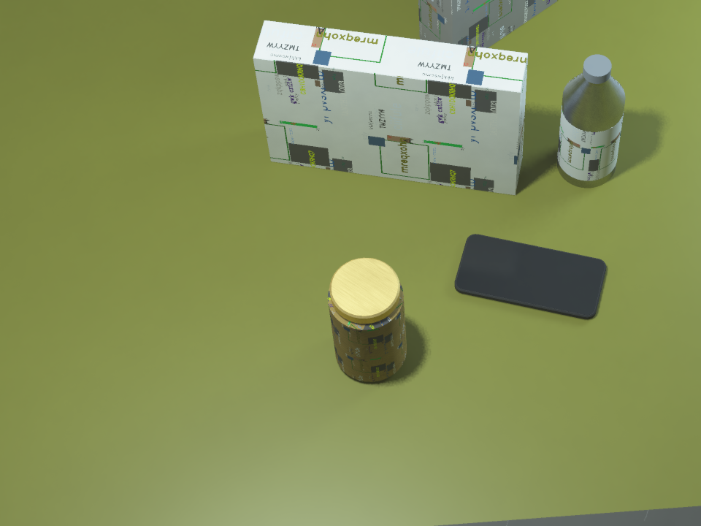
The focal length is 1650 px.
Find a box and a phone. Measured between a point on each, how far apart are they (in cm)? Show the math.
Box: at (392, 106), depth ≈ 180.9 cm
Phone: at (531, 276), depth ≈ 184.2 cm
Difference across the image ≈ 24.4 cm
Depth difference = 184.2 − 180.9 = 3.3 cm
Distance = √(difference across the image² + depth difference²) = √(24.4² + 3.3²) = 24.6 cm
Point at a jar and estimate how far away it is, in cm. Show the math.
Position in the image: (367, 319)
Opposite edges: (330, 322), (404, 317)
Apparent size = √((404 − 330)² + (322 − 317)²) = 74 px
Real size ≈ 7.7 cm
Distance = focal length × real size / apparent size = 1650 × 7.7 / 74 = 171.7 cm
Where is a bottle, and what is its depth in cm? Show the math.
Position in the image: (591, 125)
Opposite edges: (561, 117), (622, 125)
Apparent size = √((622 − 561)² + (125 − 117)²) = 62 px
Real size ≈ 6.8 cm
Distance = focal length × real size / apparent size = 1650 × 6.8 / 62 = 181.0 cm
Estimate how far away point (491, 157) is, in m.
1.85
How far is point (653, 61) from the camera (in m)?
2.00
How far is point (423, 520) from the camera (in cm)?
170.8
